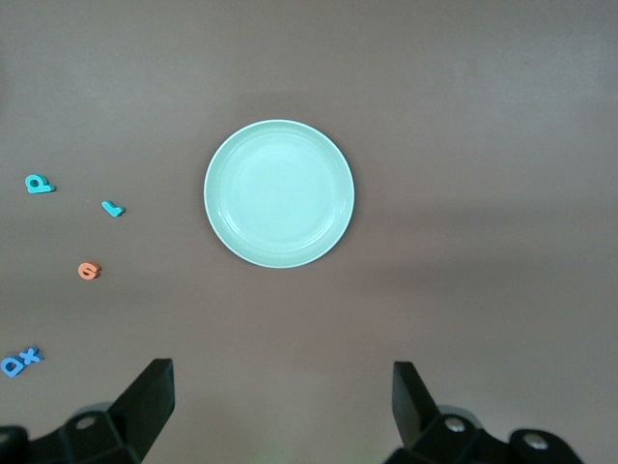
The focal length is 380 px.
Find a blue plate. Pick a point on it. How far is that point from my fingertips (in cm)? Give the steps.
Where the fingertips would meet: pixel (286, 369), depth ≈ 16.4 cm
Blue plate: pixel (280, 186), depth ≈ 51.0 cm
Ahead = object depth − fingertip depth = 51.0 − 16.4 = 34.6 cm
Right of the fingertips ≈ -3.1 cm
Down from the fingertips ≈ -12.4 cm
Total distance = √(ahead² + right² + down²) = √(34.6² + (-3.1)² + (-12.4)²) = 36.9 cm
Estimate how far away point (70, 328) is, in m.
0.57
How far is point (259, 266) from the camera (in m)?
0.54
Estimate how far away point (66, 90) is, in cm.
48.1
